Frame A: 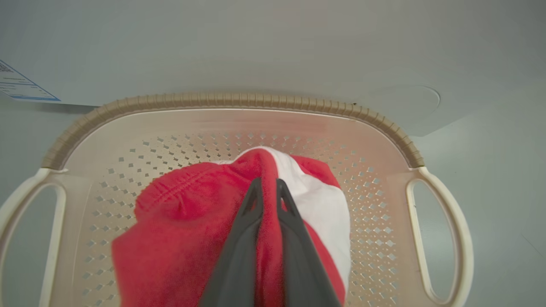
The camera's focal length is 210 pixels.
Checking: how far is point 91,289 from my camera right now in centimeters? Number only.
16.2
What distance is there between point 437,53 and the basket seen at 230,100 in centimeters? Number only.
17.3
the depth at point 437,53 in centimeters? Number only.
16.7
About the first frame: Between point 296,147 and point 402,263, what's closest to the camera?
point 402,263
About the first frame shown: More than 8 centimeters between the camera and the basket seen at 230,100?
Yes
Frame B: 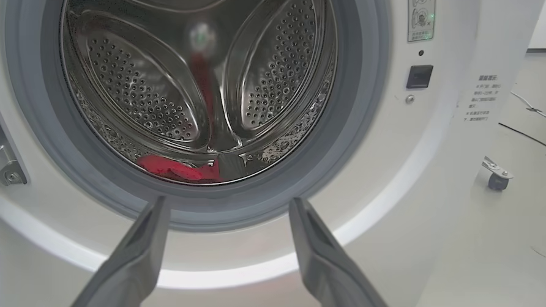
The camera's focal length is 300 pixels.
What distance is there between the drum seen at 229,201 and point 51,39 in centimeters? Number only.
22.5
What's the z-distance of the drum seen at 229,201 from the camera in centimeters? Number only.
33.3
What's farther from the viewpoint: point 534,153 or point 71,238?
point 534,153
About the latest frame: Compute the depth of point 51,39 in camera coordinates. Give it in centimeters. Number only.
22.0
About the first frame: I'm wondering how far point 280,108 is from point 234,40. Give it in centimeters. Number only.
6.5
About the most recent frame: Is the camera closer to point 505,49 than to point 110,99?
Yes
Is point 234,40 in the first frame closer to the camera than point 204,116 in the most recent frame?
Yes
